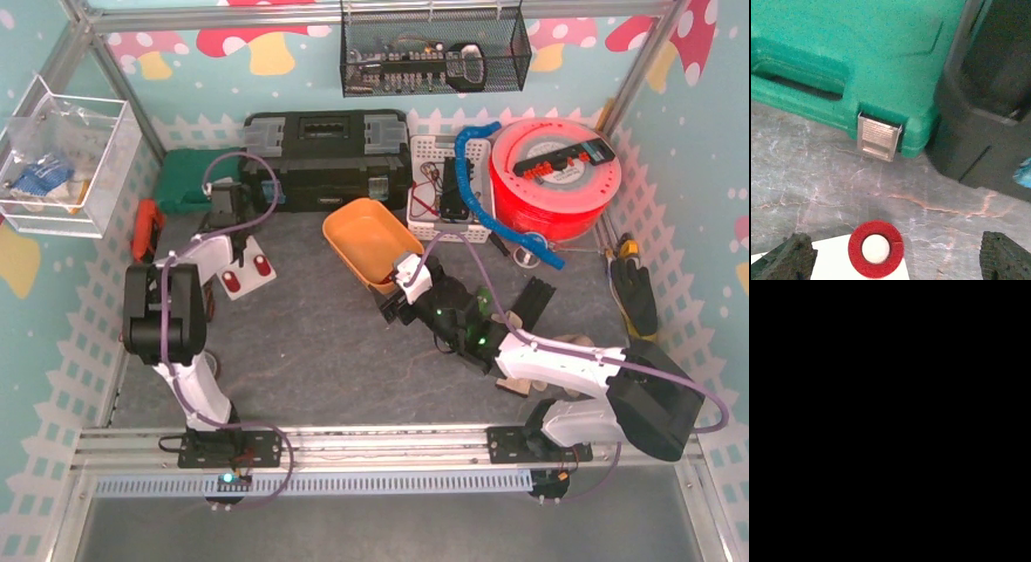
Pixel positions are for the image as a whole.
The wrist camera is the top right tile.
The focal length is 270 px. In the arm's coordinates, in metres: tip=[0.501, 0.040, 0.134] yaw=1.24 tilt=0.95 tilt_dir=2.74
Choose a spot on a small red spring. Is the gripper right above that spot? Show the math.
Small red spring: at (875, 249)
Spot straight below the gripper: (894, 273)
Offset right in the image ≈ -0.009 m
Offset up in the image ≈ 0.011 m
Image right, in the arm's axes = (cos(yaw), sin(yaw)) = (cos(1.24), sin(1.24)) = (0.325, 0.946)
Image up, in the arm's axes = (-sin(yaw), cos(yaw)) = (-0.946, 0.325)
Move = offset right × image right + offset up × image up = -0.009 × (0.325, 0.946) + 0.011 × (-0.946, 0.325) = (-0.013, -0.005) m
Target = tip + move = (0.501, 0.040) + (-0.013, -0.005) = (0.488, 0.035) m
Distance to move = √((-0.013)² + (-0.005)²) = 0.014 m
Lined up (within 0.02 m)? 0.014 < 0.02, so yes
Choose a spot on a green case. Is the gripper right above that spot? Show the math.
Green case: at (813, 40)
Spot straight below the gripper: (894, 273)
Offset right in the image ≈ -0.065 m
Offset up in the image ≈ 0.175 m
Image right, in the arm's axes = (cos(yaw), sin(yaw)) = (cos(1.24), sin(1.24)) = (0.325, 0.946)
Image up, in the arm's axes = (-sin(yaw), cos(yaw)) = (-0.946, 0.325)
Move = offset right × image right + offset up × image up = -0.065 × (0.325, 0.946) + 0.175 × (-0.946, 0.325) = (-0.187, -0.005) m
Target = tip + move = (0.501, 0.040) + (-0.187, -0.005) = (0.314, 0.035) m
Distance to move = √((-0.187)² + (-0.005)²) = 0.187 m
Lined up (within 0.02 m)? 0.187 ≥ 0.02, so no
